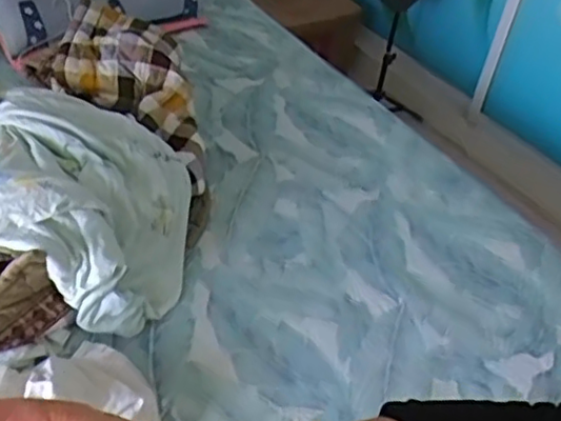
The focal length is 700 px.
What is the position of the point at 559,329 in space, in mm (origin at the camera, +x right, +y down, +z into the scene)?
(559, 240, 1431)

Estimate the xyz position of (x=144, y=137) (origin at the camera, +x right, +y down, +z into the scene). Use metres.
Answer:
(-0.297, -0.160, 1.509)

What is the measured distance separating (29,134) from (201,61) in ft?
2.354

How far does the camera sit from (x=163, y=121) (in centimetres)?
164.1

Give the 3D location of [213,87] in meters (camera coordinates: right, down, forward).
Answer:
(-0.191, -0.348, 1.970)

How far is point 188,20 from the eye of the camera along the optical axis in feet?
7.235

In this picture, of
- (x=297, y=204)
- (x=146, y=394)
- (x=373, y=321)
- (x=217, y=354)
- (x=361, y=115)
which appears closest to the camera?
(x=146, y=394)

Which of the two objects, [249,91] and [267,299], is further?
[249,91]

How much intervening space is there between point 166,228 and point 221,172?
0.355 m

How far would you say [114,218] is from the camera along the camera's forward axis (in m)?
1.328

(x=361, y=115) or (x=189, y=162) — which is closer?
(x=189, y=162)

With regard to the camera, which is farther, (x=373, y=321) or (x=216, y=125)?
(x=216, y=125)

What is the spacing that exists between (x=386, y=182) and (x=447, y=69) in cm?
90.0

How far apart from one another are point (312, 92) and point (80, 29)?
681 mm

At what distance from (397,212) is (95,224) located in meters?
0.771

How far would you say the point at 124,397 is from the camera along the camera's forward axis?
1.094 metres

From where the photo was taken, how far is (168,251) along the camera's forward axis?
143.5cm

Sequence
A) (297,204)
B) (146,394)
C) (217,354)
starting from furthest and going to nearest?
(297,204) > (217,354) > (146,394)

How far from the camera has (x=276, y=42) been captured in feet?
7.199

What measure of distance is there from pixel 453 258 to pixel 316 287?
1.163 ft

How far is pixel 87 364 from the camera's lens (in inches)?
46.58

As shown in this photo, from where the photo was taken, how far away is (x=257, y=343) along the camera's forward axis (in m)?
1.400

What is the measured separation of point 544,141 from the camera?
2740 millimetres
